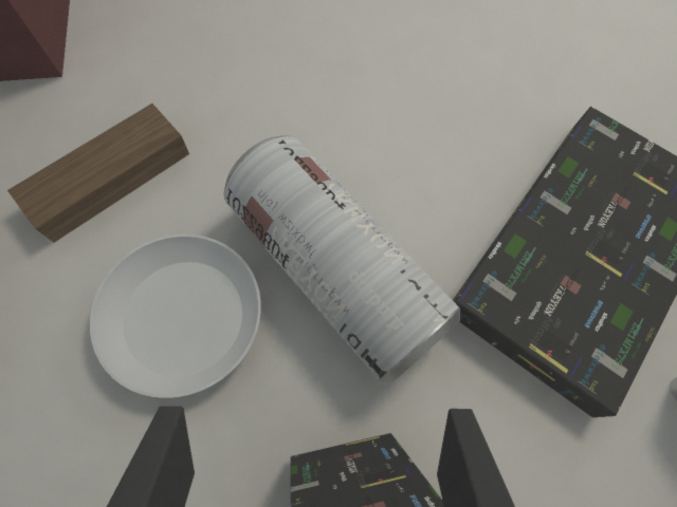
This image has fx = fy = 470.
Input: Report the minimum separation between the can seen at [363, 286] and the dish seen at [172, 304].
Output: approximately 1.3 cm
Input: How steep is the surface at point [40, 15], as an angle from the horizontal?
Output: approximately 90°
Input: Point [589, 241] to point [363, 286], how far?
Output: approximately 13.9 cm
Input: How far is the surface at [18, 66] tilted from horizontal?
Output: approximately 90°
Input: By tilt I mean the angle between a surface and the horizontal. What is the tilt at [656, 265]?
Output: approximately 0°
